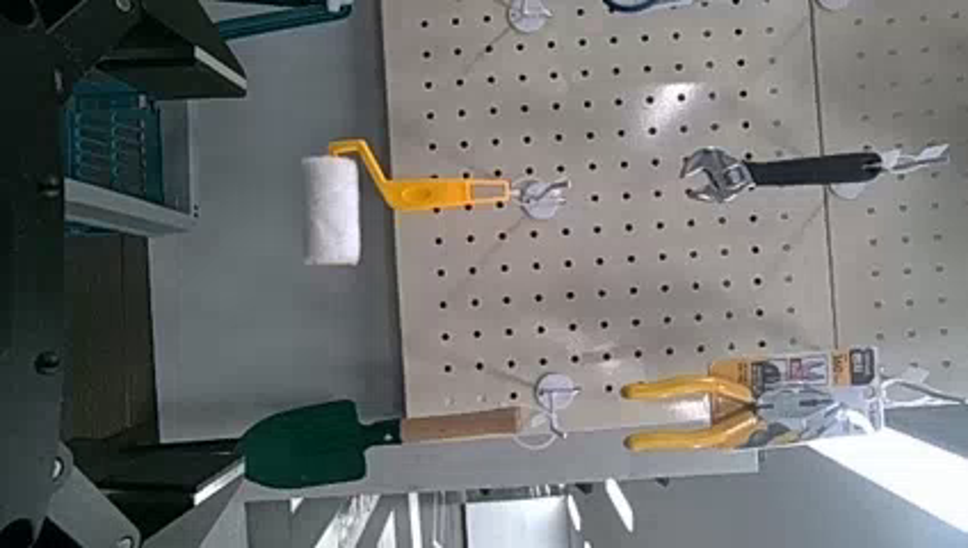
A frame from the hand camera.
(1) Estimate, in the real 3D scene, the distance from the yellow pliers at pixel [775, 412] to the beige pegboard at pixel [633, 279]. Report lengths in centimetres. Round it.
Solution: 15 centimeters
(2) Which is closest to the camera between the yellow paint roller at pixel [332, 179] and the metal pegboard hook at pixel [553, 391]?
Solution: The yellow paint roller
